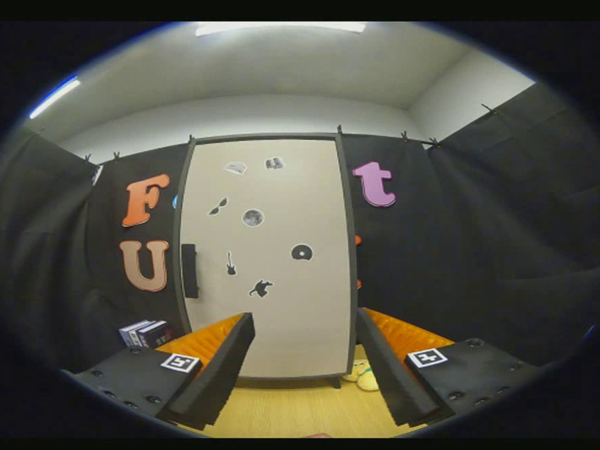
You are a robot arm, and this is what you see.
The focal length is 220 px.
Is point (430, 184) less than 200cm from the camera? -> yes
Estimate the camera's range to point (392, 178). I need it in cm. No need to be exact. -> About 102cm.
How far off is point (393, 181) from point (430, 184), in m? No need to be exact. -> Straight line: 0.23m.
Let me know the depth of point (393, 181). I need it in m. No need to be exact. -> About 1.02m from the camera.
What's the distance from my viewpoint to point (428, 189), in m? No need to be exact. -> Maybe 1.01m.
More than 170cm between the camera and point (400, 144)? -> no
